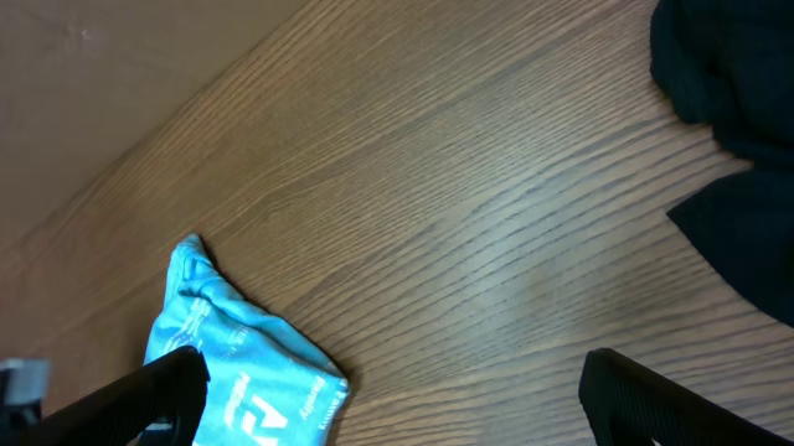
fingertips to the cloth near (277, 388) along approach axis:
7.8in
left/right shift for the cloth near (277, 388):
left: 4.2in
